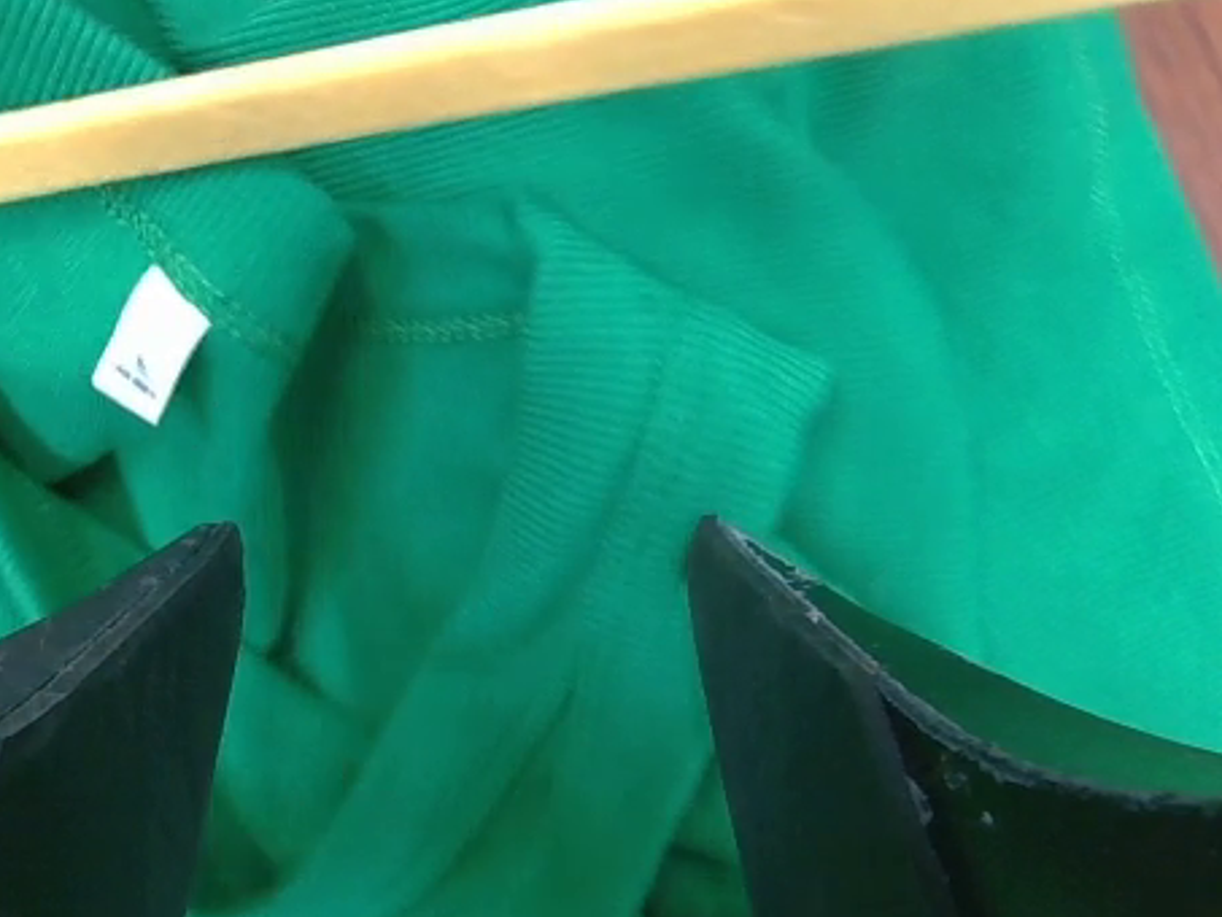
the white label real-world length	0.018 m
d(the white label at (x=160, y=327), the green fabric at (x=891, y=314))	0.106 m
